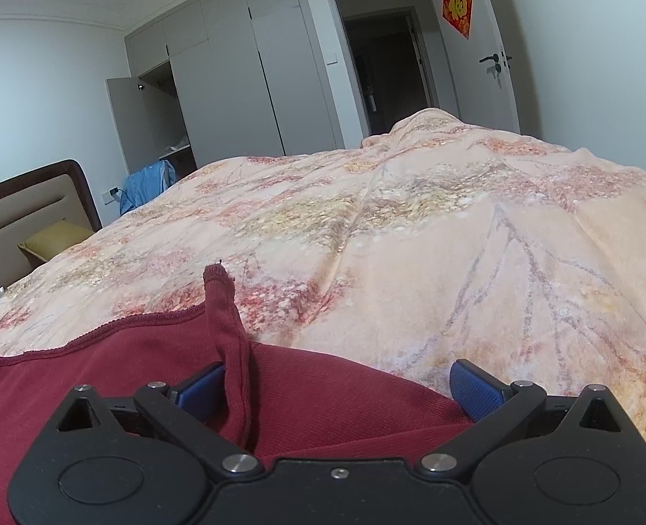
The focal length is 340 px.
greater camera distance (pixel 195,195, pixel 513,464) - pixel 195,195
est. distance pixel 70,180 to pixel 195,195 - 120 cm
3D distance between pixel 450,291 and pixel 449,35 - 264 cm
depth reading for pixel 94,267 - 55 cm
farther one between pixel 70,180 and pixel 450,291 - pixel 70,180
